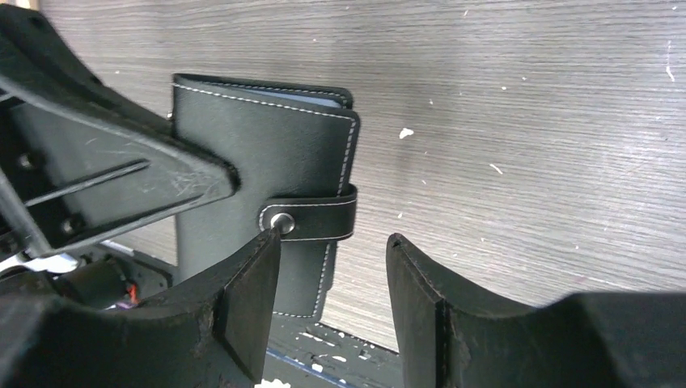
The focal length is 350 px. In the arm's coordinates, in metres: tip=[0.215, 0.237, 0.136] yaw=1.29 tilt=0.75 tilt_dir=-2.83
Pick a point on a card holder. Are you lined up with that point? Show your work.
Card holder: pixel (279, 128)
Where the gripper would land if lowered straight down: (338, 235)
Offset right in the picture ≈ -0.021 m
Offset up in the picture ≈ 0.047 m
Picture right, in the arm's axes = (cos(yaw), sin(yaw)) = (cos(1.29), sin(1.29)) = (0.277, 0.961)
Picture up, in the arm's axes = (-sin(yaw), cos(yaw)) = (-0.961, 0.277)
Move = offset right × picture right + offset up × picture up = -0.021 × (0.277, 0.961) + 0.047 × (-0.961, 0.277) = (-0.051, -0.007) m
Target = tip + move = (0.215, 0.237) + (-0.051, -0.007) = (0.164, 0.230) m
Length of the move = √((-0.051)² + (-0.007)²) = 0.051 m
Lined up (within 0.02 m)? 0.051 ≥ 0.02, so no
